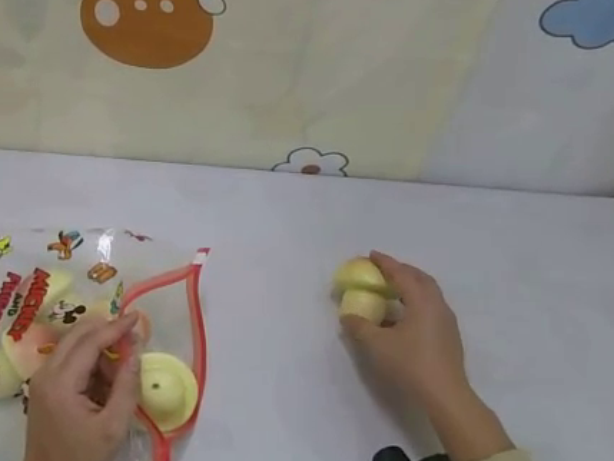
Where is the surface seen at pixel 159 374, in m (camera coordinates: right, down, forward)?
(-0.113, 0.122, 0.521)

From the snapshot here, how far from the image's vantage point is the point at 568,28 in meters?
0.686

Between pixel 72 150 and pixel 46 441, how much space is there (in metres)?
0.420

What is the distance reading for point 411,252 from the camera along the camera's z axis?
75.6 centimetres

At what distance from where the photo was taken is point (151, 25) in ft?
2.049

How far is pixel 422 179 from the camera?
0.859 m

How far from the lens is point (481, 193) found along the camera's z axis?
2.865ft

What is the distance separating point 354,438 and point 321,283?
16.3 centimetres

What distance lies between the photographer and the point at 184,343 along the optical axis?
631 millimetres

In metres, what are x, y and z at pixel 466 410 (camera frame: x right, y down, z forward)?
(0.113, 0.144, 0.552)

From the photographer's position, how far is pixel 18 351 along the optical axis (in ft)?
1.725

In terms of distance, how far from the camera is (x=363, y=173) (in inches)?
33.00

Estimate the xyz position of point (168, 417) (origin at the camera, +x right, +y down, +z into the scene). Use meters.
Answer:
(-0.108, 0.161, 0.536)

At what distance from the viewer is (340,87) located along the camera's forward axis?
28.23 inches

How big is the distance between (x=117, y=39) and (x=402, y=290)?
38.0 cm
